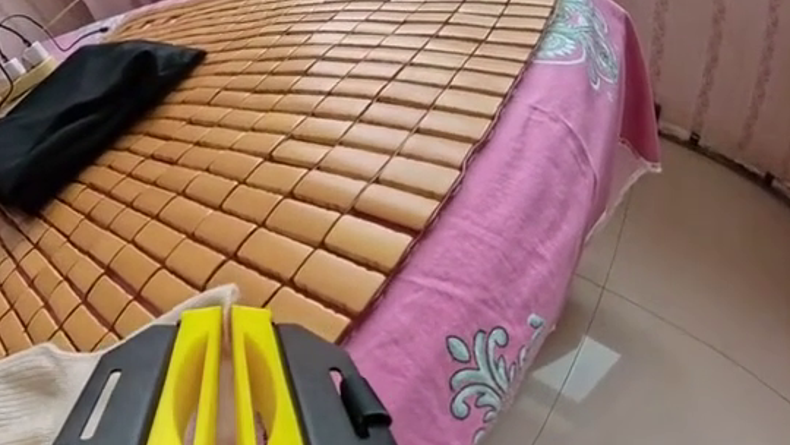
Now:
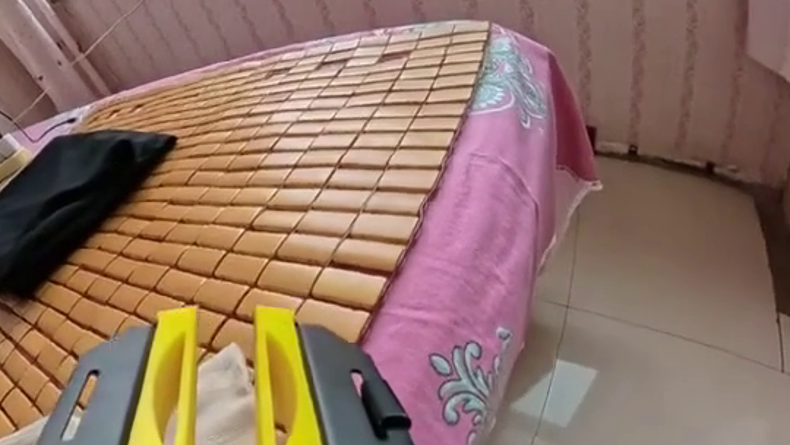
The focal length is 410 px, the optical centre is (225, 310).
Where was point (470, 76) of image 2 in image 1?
[538, 21]
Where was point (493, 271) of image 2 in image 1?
[537, 248]
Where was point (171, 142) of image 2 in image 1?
[200, 57]
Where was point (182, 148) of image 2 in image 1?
[210, 64]
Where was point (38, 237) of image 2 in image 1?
[47, 152]
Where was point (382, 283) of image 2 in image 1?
[407, 242]
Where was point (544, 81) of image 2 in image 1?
[619, 43]
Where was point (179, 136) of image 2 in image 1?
[209, 51]
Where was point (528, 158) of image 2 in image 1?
[593, 125]
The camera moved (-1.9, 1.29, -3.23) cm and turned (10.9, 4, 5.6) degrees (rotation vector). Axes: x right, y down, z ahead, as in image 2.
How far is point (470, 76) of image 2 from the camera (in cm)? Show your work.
Match in image 1: (538, 21)
Lens distortion: too large to triangulate
Estimated depth ~ 36.0 cm
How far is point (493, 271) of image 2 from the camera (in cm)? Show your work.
Match in image 1: (537, 248)
Lens distortion: too large to triangulate
Estimated depth ~ 25.5 cm
